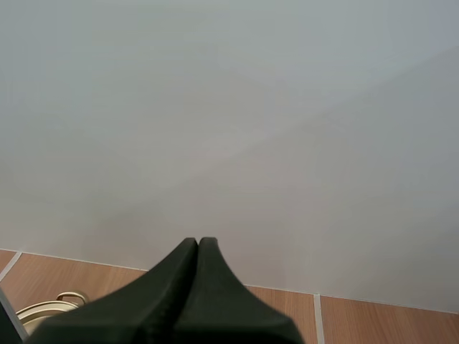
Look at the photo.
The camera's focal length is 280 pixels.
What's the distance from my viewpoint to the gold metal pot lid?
41.4 cm
